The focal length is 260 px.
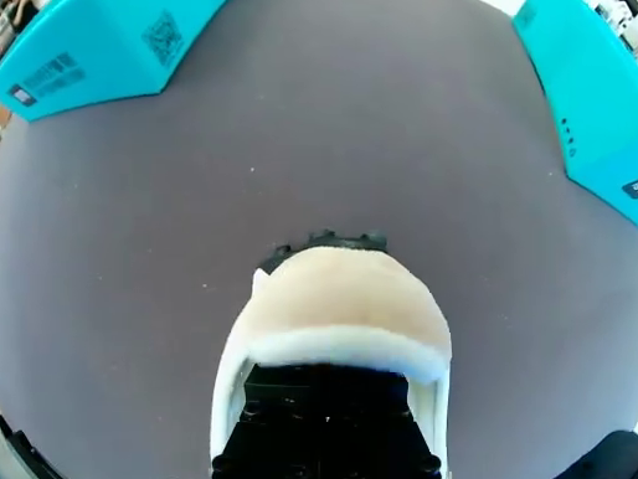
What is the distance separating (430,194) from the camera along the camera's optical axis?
0.556ft

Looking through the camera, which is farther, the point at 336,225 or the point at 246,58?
the point at 246,58

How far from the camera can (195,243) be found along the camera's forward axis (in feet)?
0.535

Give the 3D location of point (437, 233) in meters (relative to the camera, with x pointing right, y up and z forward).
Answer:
(0.080, 0.004, 0.165)

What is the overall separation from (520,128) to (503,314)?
0.582 ft

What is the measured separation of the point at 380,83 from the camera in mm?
183

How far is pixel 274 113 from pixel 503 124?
0.203 metres

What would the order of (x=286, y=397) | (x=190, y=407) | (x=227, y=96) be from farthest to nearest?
(x=227, y=96) > (x=190, y=407) > (x=286, y=397)

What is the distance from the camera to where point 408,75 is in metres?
0.186

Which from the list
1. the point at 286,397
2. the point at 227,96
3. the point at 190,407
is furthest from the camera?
the point at 227,96

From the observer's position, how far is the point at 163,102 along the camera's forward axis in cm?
18.0

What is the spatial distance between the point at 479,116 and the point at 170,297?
0.943 feet

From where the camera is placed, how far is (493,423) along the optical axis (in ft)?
0.466

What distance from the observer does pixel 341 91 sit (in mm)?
181

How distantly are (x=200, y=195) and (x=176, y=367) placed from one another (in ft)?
0.407

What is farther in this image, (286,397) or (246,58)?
(246,58)

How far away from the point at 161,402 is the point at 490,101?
38.7 centimetres

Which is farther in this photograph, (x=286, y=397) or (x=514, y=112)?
(x=514, y=112)

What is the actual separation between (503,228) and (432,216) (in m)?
0.065

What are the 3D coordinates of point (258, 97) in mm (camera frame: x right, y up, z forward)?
(-48, 111, 180)

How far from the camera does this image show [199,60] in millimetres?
188

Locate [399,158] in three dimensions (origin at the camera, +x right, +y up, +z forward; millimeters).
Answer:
(56, 58, 173)

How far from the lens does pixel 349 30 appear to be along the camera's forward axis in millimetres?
194
